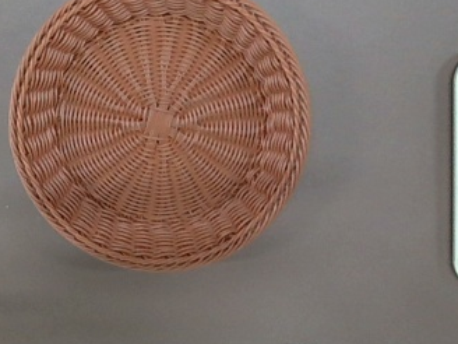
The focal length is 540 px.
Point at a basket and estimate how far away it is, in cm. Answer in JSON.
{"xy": [159, 109], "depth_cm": 56.9}
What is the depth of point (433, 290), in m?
0.621
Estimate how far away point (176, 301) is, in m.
0.625
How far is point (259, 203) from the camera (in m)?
0.561
